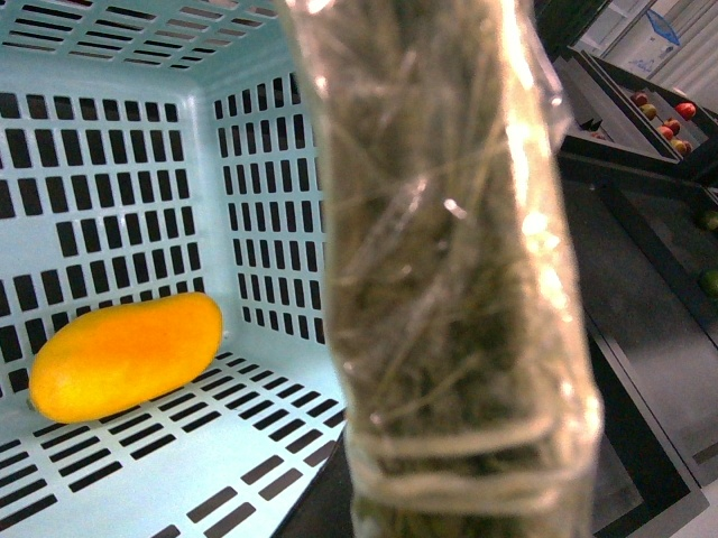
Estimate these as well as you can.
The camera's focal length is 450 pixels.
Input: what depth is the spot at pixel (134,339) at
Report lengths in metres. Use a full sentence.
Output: From where the picture was taken, the spot at pixel (134,339) is about 0.284 m away.
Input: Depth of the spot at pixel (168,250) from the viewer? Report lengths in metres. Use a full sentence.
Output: In camera coordinates, the spot at pixel (168,250) has a depth of 0.341 m.
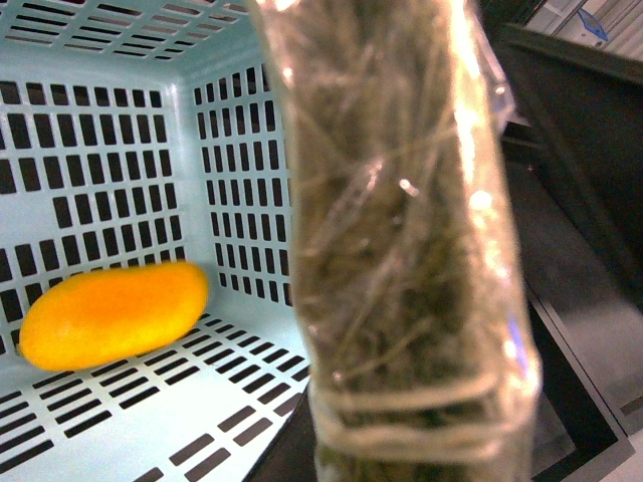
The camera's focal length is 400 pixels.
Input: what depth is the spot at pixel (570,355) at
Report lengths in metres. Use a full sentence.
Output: From where the picture was taken, the spot at pixel (570,355) is about 0.671 m away.
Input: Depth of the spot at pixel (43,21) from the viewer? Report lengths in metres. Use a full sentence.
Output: In camera coordinates, the spot at pixel (43,21) has a depth of 0.211 m.
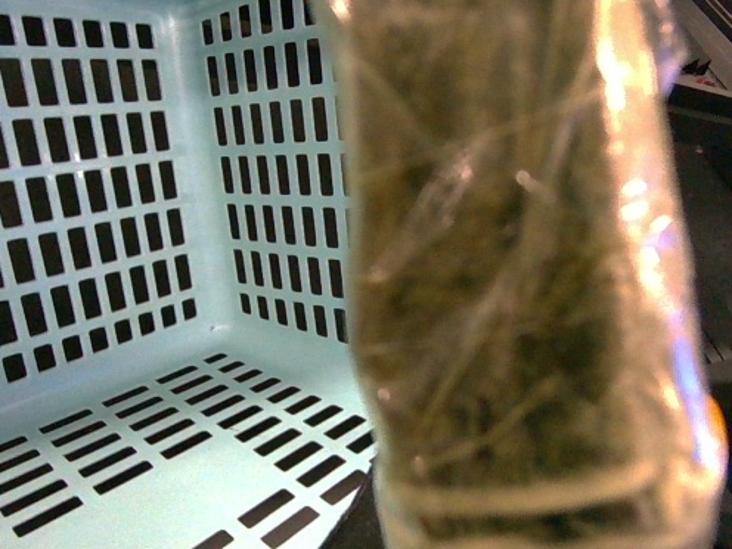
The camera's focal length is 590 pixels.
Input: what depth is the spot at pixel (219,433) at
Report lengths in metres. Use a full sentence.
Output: From where the picture was taken, the spot at pixel (219,433) is about 0.308 m away.
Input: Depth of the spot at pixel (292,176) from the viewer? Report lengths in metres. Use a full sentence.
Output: In camera coordinates, the spot at pixel (292,176) has a depth of 0.321 m.
